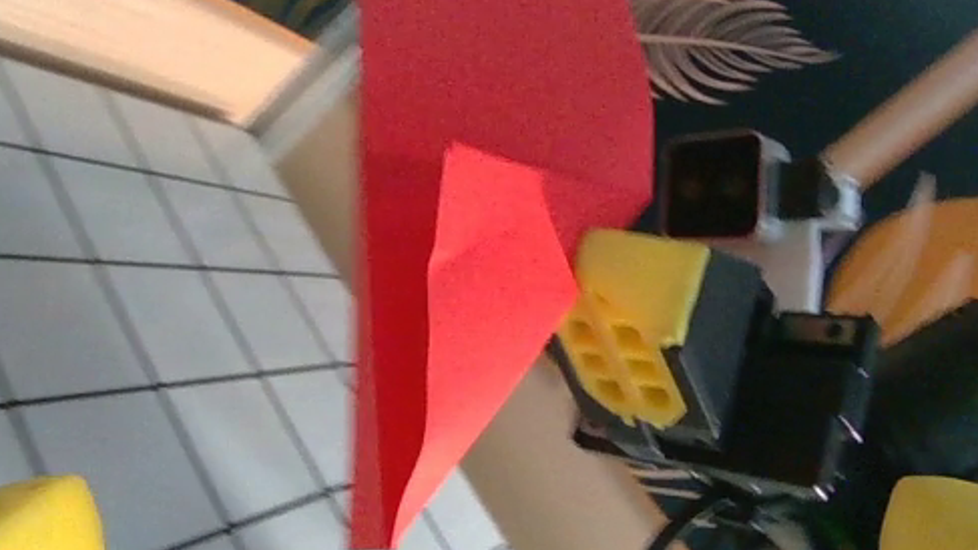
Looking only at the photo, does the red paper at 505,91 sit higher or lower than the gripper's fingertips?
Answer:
In the photo, the red paper at 505,91 appears higher than the gripper's fingertips.
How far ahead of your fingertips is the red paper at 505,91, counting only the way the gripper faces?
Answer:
Looks like 6.3 in.
